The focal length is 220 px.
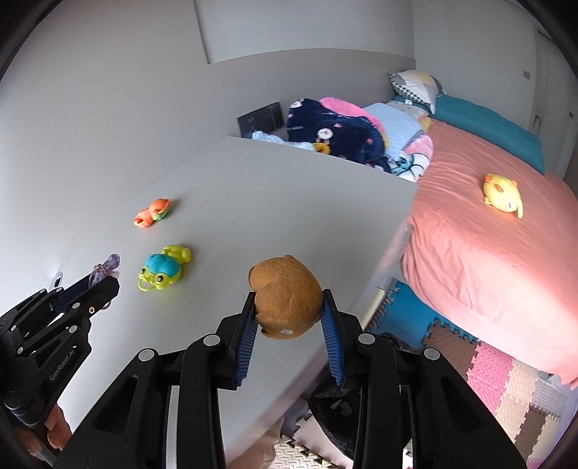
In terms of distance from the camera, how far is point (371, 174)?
12.97 inches

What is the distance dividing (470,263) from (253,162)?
0.724 metres

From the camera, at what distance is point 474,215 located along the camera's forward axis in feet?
1.942

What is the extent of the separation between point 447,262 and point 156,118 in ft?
3.086

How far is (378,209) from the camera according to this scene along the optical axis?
0.278 m

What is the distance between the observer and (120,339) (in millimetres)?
193

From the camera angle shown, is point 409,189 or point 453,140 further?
point 453,140

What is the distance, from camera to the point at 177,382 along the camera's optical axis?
6.1cm

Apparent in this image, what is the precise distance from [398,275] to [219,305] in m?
0.814

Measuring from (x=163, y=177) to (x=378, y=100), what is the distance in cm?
138.2

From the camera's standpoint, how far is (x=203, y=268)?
0.251 metres

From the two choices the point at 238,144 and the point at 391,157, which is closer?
the point at 238,144

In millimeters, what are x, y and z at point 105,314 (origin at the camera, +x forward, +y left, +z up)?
(218, 256, -99)

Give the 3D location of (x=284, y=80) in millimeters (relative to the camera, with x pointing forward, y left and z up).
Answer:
(583, 17, 533)

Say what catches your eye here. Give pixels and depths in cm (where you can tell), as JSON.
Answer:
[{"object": "brown plush toy", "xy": [285, 298], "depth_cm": 9.8}, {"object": "dark bin", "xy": [336, 415], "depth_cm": 56.5}, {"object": "pink sheet", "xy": [488, 260]}, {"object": "yellow plush", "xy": [502, 195]}]

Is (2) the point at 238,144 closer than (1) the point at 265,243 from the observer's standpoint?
No

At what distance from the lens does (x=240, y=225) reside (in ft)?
0.956

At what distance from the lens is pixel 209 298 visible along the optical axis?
0.223m
